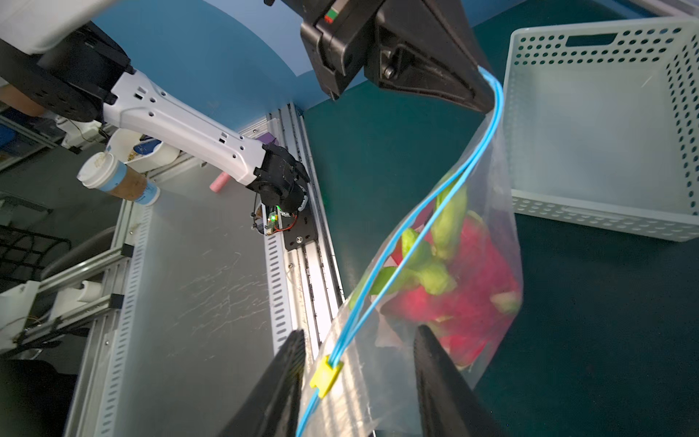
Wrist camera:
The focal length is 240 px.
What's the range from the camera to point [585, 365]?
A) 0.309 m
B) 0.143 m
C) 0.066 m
A) 0.309 m
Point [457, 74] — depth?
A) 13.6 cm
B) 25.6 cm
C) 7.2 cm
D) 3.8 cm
A) 13.6 cm
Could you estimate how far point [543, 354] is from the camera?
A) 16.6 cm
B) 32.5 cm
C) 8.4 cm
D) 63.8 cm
B) 32.5 cm
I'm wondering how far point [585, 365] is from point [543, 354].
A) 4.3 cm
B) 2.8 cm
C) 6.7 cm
A) 4.3 cm
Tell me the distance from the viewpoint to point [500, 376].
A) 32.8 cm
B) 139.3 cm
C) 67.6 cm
A) 32.8 cm
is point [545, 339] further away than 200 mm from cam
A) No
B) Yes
B) Yes
